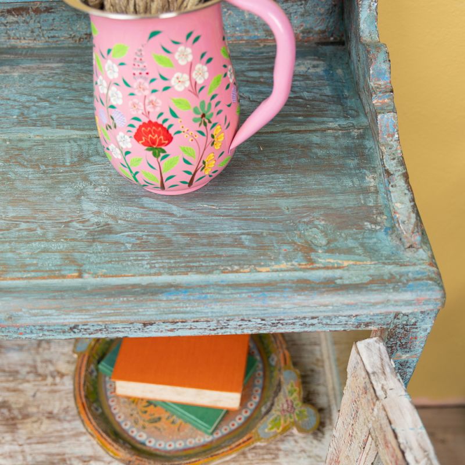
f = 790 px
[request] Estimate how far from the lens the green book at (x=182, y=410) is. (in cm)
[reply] About 107.1 centimetres.
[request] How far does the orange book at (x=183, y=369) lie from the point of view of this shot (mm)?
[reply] Somewhere near 1060 millimetres.
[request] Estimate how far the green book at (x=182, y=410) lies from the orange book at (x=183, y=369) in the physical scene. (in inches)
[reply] Around 2.3 inches, point to point.
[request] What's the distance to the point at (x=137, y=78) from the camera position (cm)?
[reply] Somewhere near 70.3 centimetres.
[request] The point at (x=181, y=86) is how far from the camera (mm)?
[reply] Estimated at 708 millimetres.
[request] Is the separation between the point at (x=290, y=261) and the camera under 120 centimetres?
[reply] yes
